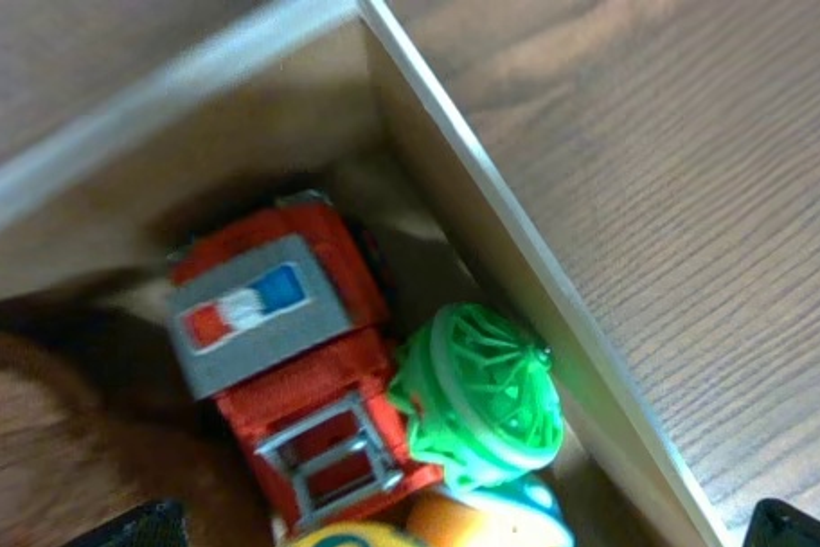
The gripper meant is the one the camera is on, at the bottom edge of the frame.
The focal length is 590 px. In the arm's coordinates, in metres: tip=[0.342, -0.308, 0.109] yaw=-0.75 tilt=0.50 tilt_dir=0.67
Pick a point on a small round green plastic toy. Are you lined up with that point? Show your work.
Small round green plastic toy: at (472, 389)
Spot straight below the gripper: (438, 468)
Offset right in the image ≈ 0.008 m
Offset up in the image ≈ 0.020 m
Image right, in the arm's axes = (cos(yaw), sin(yaw)) = (cos(-0.75), sin(-0.75)) = (0.732, -0.682)
Image up, in the arm's axes = (-sin(yaw), cos(yaw)) = (0.682, 0.732)
Move = offset right × image right + offset up × image up = 0.008 × (0.732, -0.682) + 0.020 × (0.682, 0.732) = (0.019, 0.009) m
Goal = tip + move = (0.342, -0.308) + (0.019, 0.009) = (0.361, -0.299) m
Length of the move = √(0.019² + 0.009²) = 0.021 m
Lined up (within 0.02 m)? 0.021 ≥ 0.02, so no
